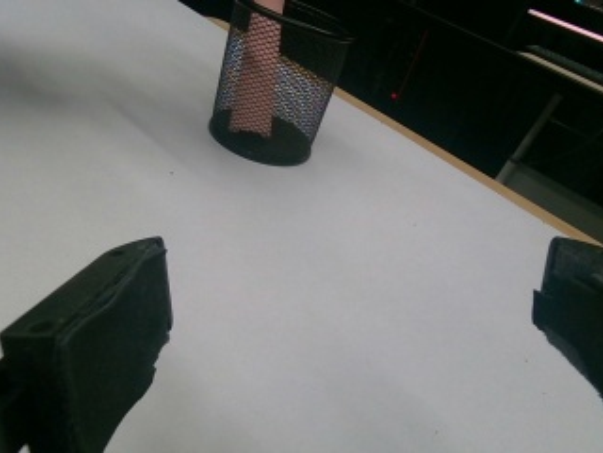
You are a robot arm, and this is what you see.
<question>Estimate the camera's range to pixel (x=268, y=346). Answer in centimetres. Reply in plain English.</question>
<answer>Along the camera's viewing axis, pixel (x=268, y=346) is 17.5 cm out.</answer>
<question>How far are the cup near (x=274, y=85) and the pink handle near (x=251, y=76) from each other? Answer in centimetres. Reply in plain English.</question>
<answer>A straight line from the cup near (x=274, y=85) to the pink handle near (x=251, y=76) would be 1.6 cm long.</answer>
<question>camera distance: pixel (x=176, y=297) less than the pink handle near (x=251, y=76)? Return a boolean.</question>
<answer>True</answer>
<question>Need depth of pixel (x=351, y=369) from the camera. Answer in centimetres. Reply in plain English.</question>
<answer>From the viewpoint of this photo, pixel (x=351, y=369) is 17.9 cm away.</answer>
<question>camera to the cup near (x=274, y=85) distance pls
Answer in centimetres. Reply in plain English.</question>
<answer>The distance from the camera to the cup near (x=274, y=85) is 27.0 cm.</answer>
